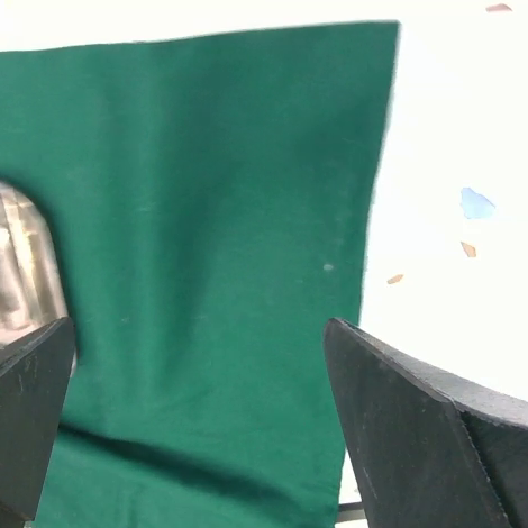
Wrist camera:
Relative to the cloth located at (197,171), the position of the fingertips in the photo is lower.
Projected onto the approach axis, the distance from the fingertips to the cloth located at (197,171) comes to 4 inches.
